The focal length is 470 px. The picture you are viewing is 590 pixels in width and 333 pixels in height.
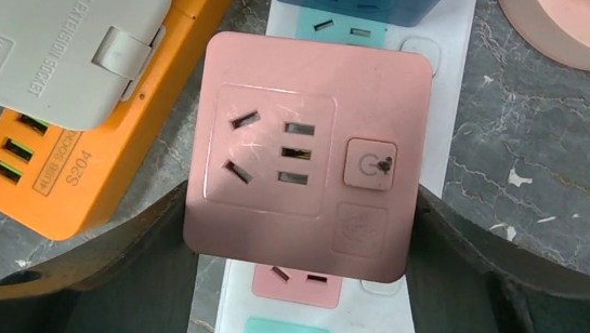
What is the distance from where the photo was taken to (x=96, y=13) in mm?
154

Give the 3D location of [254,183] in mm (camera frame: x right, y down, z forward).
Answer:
(-10, 4, 122)

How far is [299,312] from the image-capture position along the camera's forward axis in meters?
0.184

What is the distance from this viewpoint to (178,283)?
117 millimetres

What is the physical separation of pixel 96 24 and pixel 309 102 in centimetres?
8.4

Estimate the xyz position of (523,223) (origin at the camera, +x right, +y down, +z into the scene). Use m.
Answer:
(0.103, 0.025, 0.209)

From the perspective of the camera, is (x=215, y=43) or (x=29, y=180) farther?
(x=29, y=180)

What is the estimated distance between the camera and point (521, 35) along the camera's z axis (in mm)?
200

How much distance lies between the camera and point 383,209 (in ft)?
0.391

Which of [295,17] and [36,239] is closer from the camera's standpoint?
[295,17]

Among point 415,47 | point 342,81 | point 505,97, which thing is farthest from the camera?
point 505,97

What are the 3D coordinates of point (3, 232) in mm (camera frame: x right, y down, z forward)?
(-134, 30, 219)

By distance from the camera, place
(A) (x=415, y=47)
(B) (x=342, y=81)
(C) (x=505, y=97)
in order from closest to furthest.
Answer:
(B) (x=342, y=81), (A) (x=415, y=47), (C) (x=505, y=97)

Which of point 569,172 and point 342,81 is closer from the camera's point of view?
point 342,81

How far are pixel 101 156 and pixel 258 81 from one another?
0.299 ft

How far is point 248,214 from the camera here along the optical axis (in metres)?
0.123

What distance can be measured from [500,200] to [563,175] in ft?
0.099

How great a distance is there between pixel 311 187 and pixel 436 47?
90 mm

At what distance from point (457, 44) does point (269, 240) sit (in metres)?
0.109

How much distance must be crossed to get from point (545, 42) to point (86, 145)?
7.53 inches

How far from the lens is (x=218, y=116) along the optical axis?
0.404 ft

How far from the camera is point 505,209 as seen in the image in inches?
8.21

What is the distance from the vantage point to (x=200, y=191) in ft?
0.408
